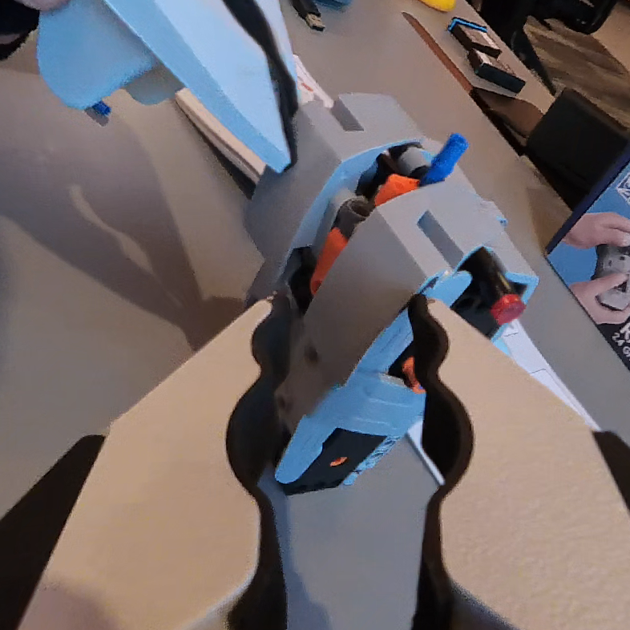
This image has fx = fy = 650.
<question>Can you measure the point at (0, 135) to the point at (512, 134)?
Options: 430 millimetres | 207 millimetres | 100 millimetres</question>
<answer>430 millimetres</answer>
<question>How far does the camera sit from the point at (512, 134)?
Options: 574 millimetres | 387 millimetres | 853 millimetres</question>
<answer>574 millimetres</answer>
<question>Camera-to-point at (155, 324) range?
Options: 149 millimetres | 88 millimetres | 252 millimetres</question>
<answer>252 millimetres</answer>
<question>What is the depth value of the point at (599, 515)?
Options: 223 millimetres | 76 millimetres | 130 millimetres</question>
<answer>76 millimetres</answer>
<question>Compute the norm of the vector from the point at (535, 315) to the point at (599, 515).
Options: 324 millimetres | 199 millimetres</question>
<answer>324 millimetres</answer>
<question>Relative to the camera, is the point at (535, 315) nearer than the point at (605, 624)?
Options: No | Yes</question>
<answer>No</answer>
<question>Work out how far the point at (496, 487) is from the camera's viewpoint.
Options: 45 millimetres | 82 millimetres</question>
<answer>82 millimetres</answer>
